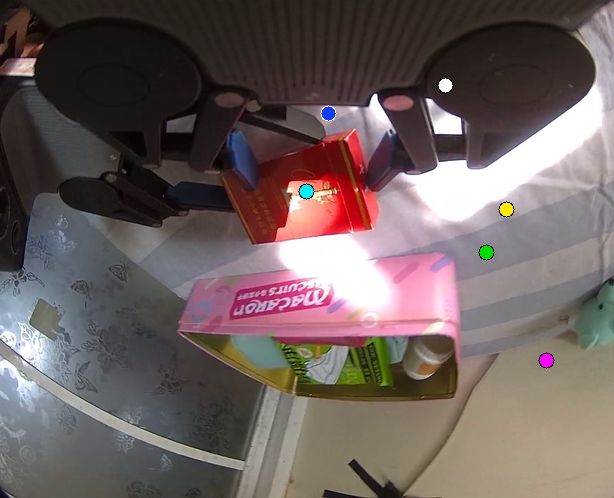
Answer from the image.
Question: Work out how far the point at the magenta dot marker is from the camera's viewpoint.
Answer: around 309 millimetres

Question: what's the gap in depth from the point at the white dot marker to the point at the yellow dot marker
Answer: around 119 millimetres

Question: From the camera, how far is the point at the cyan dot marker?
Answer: around 153 millimetres

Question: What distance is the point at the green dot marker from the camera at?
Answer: around 208 millimetres

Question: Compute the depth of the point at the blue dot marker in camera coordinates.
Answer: around 152 millimetres

